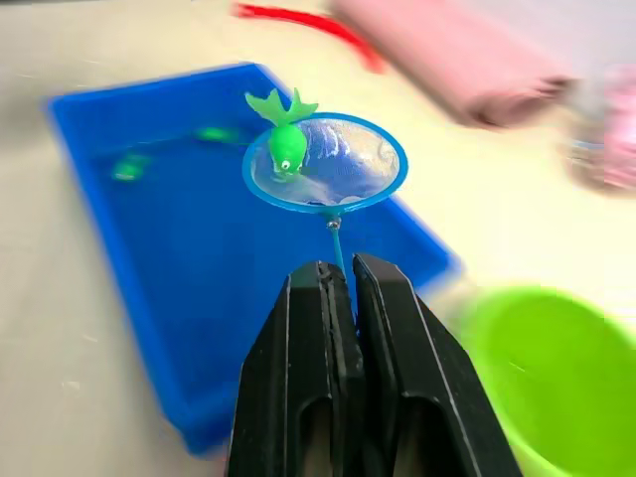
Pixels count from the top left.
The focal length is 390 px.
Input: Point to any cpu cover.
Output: No cpu cover visible.
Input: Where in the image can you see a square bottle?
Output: Not visible.
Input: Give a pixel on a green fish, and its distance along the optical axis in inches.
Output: <284, 137>, 7 inches
